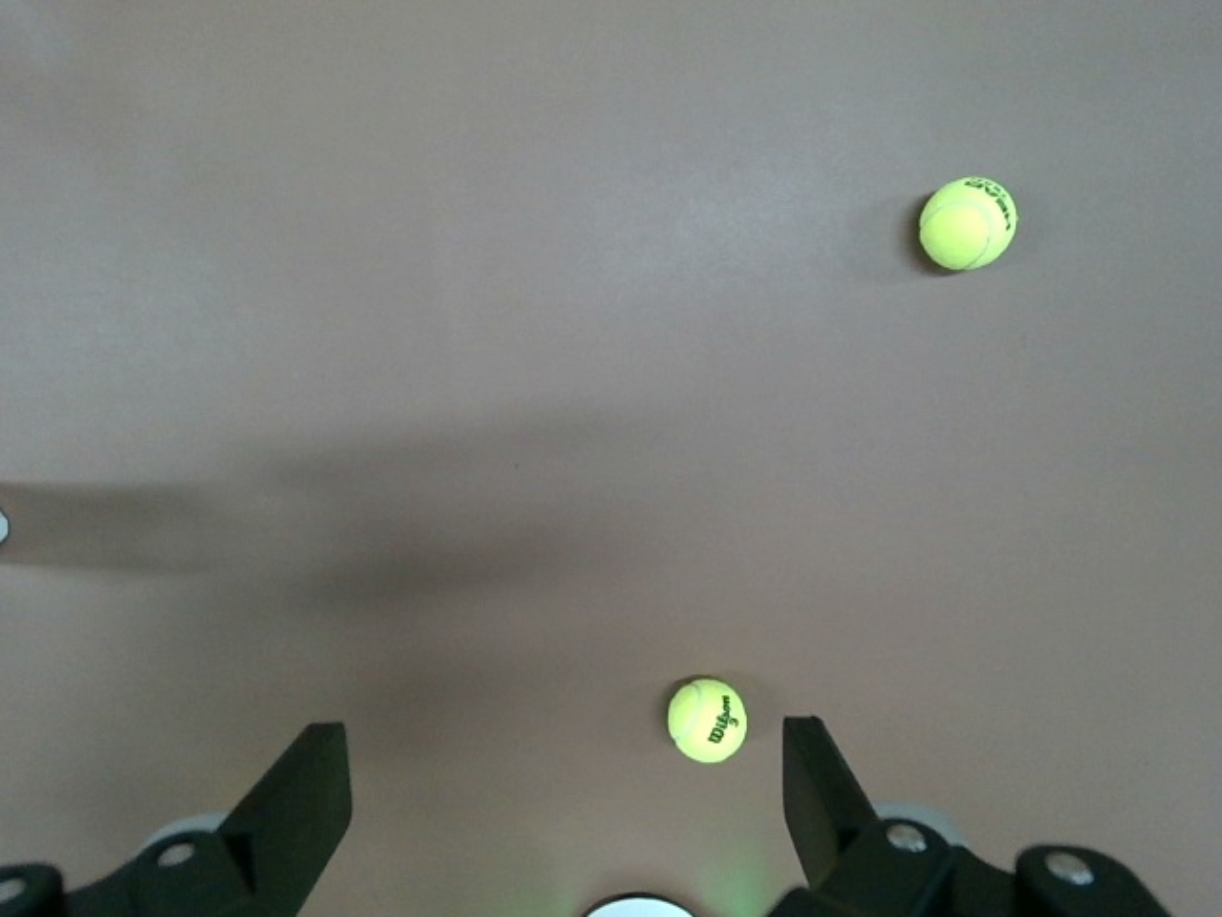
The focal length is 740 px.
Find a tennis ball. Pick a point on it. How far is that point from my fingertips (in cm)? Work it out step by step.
Where the fingertips would meet: at (567, 730), depth ≈ 16.4 cm
Tennis ball: at (707, 719), depth ≈ 61.7 cm
Ahead = object depth − fingertip depth = 61.7 − 16.4 = 45.3 cm
Right of the fingertips ≈ 8.7 cm
Down from the fingertips ≈ 15.6 cm
Total distance = √(ahead² + right² + down²) = √(45.3² + 8.7² + 15.6²) = 48.7 cm
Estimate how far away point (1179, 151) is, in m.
0.57
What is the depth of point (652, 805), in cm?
70.2
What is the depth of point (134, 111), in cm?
57.8
